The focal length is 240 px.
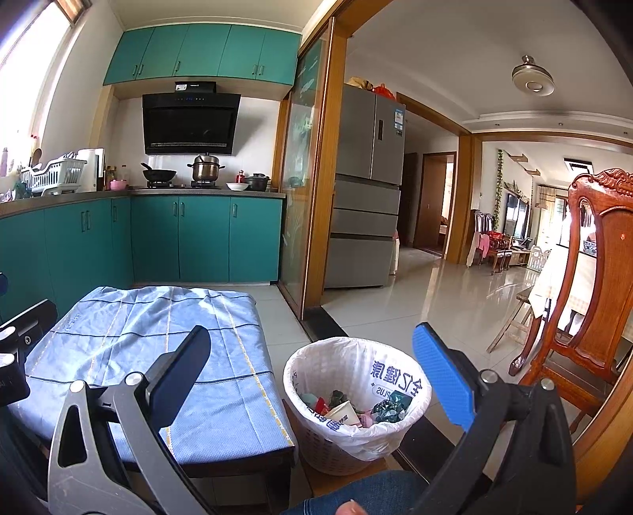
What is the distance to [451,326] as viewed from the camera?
5.313ft

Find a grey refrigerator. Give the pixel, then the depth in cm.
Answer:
(368, 198), 201.8 cm

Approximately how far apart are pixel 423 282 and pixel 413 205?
257.9 centimetres

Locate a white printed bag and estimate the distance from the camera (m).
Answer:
[396, 380], 0.473 m

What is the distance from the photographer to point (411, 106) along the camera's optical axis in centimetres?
286.6

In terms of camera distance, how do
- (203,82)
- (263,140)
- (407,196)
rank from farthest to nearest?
(407,196) > (263,140) > (203,82)

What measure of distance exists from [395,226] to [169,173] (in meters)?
2.08

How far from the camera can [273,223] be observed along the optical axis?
196.0 centimetres

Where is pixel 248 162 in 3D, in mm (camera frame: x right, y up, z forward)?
(-647, 927, 2215)

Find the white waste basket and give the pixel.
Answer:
(356,400)

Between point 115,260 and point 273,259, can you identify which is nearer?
point 115,260

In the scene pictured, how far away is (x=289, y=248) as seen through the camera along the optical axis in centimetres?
182.7

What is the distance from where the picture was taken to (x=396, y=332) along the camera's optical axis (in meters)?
1.53

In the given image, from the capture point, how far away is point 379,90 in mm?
1895

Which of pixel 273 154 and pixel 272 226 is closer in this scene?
pixel 272 226

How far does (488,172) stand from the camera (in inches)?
139.65

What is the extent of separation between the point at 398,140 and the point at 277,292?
1.75 m

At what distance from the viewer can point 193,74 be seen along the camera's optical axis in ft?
4.68

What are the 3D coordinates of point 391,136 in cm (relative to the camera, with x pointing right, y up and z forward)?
(70.4, 109.6, 194.2)

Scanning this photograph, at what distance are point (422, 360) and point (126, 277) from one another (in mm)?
1994

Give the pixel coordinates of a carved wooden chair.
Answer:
(614, 281)

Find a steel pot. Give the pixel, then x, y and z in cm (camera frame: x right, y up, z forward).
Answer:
(206,168), at (-91.3, 74.5, 183.0)
